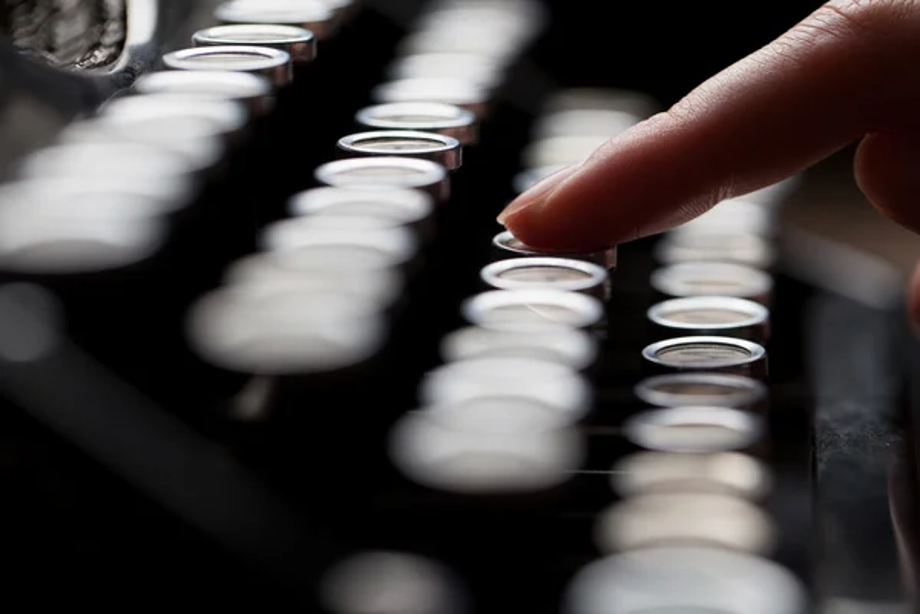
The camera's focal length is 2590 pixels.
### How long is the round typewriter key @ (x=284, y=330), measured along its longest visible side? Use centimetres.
1.4cm

